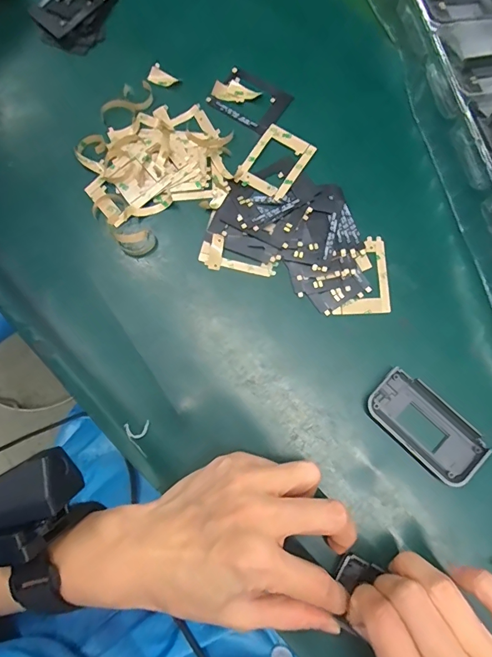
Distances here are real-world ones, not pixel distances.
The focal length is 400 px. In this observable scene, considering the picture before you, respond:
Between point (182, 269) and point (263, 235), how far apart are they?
6.2cm

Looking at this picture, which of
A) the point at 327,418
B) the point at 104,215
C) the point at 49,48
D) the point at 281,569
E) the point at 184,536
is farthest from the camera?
the point at 49,48

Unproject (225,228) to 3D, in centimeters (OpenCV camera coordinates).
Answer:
(-1.4, -7.2, 28.9)

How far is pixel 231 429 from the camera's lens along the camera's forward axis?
0.859 feet

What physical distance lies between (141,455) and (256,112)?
0.26m

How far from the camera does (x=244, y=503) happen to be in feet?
0.69

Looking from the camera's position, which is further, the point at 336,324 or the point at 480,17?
the point at 480,17

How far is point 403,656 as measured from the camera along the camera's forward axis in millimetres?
188

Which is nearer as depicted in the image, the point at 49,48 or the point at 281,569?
the point at 281,569

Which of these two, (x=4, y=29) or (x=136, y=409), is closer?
(x=136, y=409)

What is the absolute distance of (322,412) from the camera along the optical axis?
0.26 meters

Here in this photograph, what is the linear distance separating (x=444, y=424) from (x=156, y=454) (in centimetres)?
18.7

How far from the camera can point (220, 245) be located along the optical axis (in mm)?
284

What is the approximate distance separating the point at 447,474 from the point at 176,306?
0.672 feet

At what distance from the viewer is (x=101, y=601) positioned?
215mm

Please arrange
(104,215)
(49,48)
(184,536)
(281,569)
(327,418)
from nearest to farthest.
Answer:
(281,569) → (184,536) → (327,418) → (104,215) → (49,48)

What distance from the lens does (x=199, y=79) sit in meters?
0.32

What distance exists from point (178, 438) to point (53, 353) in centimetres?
10.3

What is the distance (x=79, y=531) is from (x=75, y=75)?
12.83 inches

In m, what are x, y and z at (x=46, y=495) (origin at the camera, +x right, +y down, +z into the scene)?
(-0.101, 0.084, 0.205)

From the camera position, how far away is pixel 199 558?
0.663ft

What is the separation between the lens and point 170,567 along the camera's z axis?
207mm

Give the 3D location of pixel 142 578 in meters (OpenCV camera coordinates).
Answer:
(-0.054, 0.130, 0.210)
